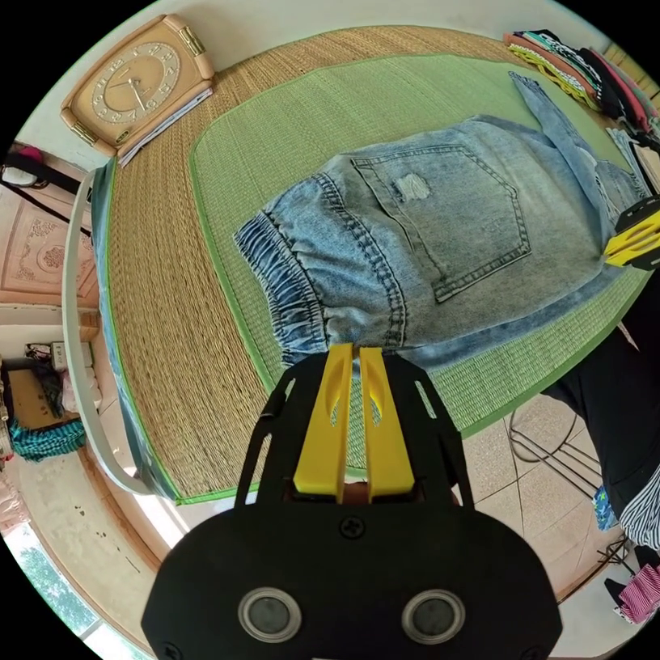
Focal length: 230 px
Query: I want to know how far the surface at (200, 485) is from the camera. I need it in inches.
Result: 10.9 in
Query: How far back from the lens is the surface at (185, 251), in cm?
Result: 31.2 cm
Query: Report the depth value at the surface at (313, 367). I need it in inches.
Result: 4.2 in
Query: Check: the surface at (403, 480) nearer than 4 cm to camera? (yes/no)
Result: no
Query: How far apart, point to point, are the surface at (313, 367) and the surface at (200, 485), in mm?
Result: 348 mm
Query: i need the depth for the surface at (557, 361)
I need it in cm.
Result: 20.1 cm
